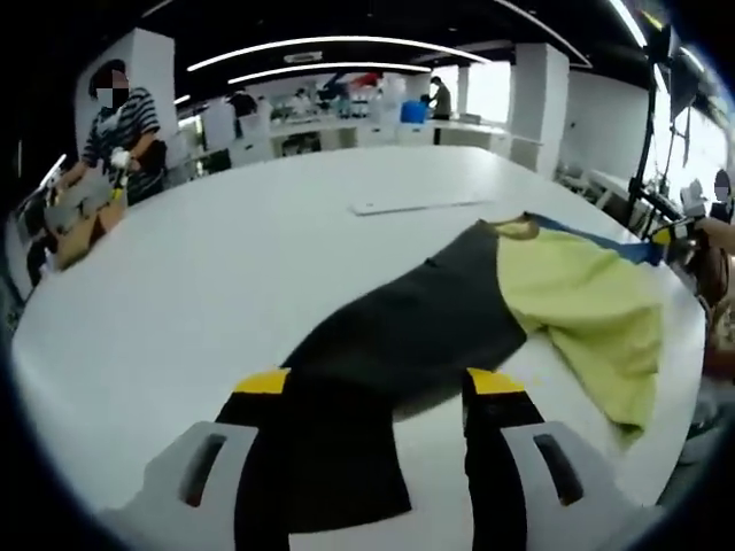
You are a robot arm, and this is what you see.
(1) Tell me the distance from the viewpoint to the spot at (407, 181). [millimetres] Leave out the unit.
Solution: 524
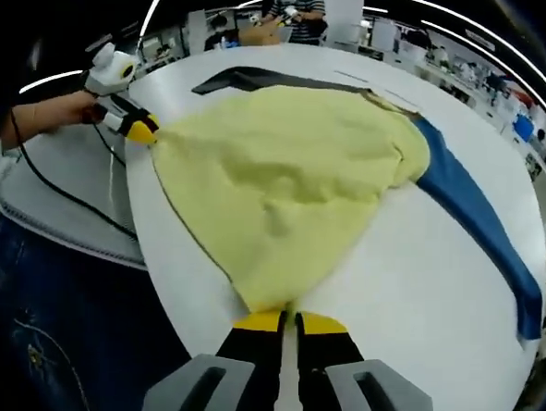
(2) Tell me the distance from the viewpoint to the spot at (189, 261). [millimetres] Leave out the unit.
Solution: 144
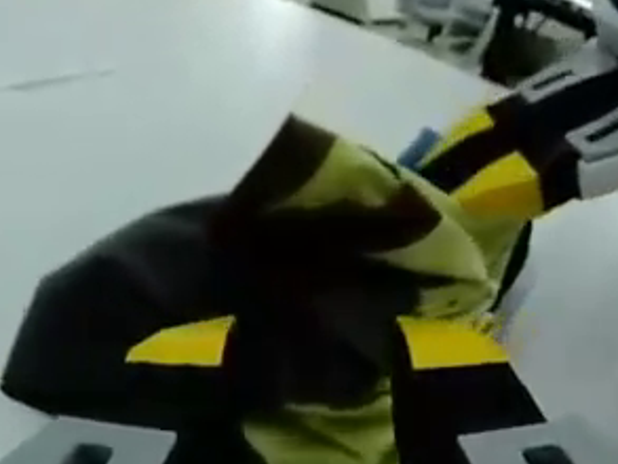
(3) Tell me the distance from the viewpoint to the spot at (344, 460). [millimetres] Leave out the unit.
Solution: 147
